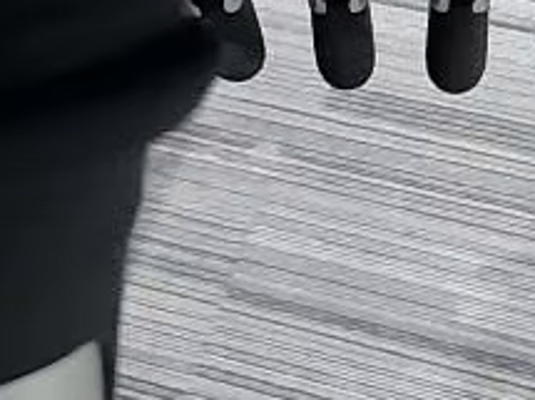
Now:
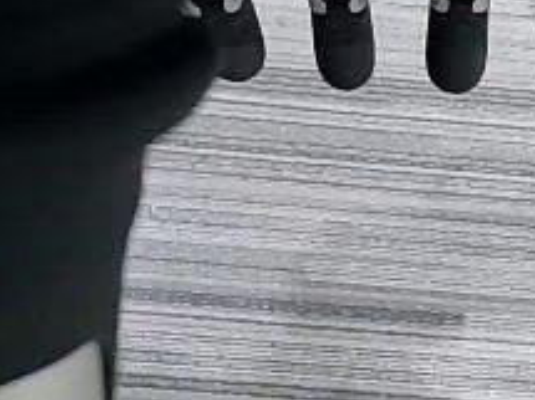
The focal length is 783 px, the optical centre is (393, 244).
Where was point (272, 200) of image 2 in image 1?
[433, 237]
